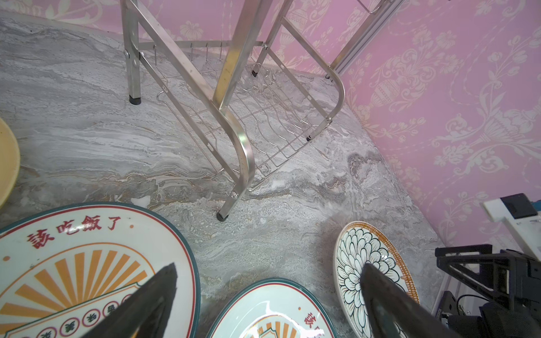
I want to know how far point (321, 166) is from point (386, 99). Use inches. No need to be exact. 18 inches
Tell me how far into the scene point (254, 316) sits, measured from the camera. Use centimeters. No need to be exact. 24 centimeters
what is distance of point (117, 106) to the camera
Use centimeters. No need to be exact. 29 centimeters
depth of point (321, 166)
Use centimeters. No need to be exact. 48 centimeters
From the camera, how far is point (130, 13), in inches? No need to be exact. 8 inches
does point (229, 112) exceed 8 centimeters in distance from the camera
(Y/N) Y
